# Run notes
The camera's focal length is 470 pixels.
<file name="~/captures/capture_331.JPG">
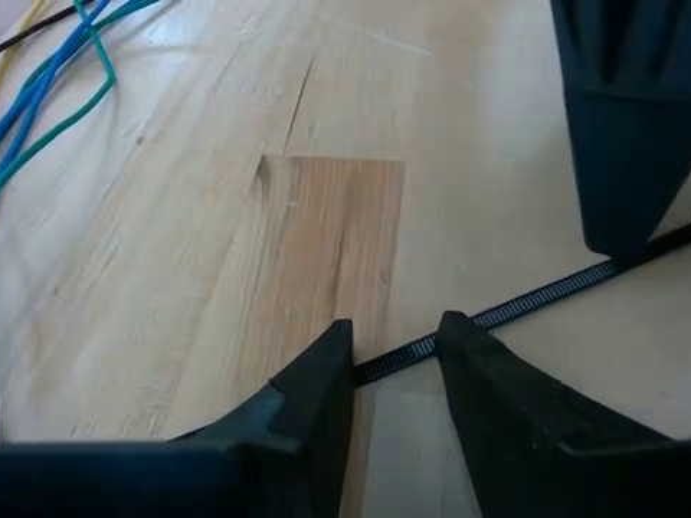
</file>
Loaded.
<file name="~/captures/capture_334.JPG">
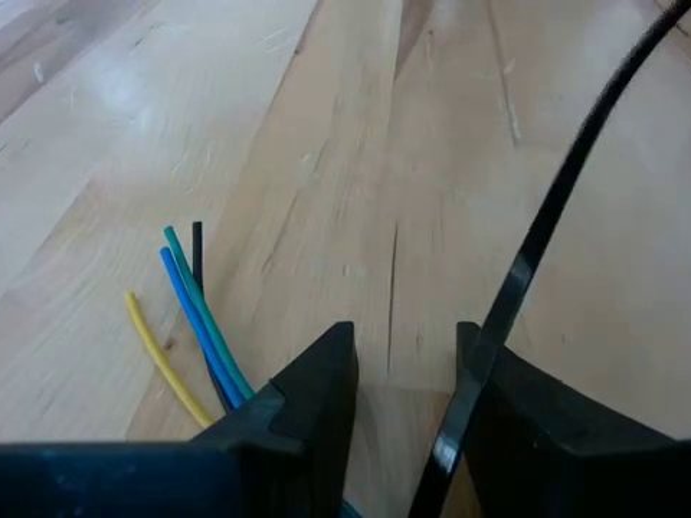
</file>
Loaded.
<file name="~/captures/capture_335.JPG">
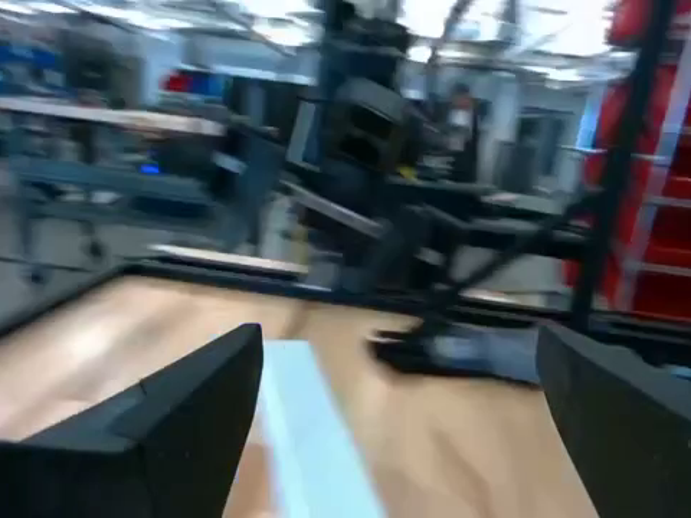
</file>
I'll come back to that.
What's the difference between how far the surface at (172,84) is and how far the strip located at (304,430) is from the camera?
Around 3.133 metres, I think.
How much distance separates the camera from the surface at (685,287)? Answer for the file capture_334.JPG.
Somewhere near 0.094 metres.
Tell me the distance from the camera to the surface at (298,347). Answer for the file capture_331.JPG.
Somewhere near 0.123 metres.
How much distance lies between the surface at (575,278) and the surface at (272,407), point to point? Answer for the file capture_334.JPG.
0.069 metres or so.
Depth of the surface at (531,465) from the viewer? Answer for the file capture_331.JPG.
0.063 metres from the camera.
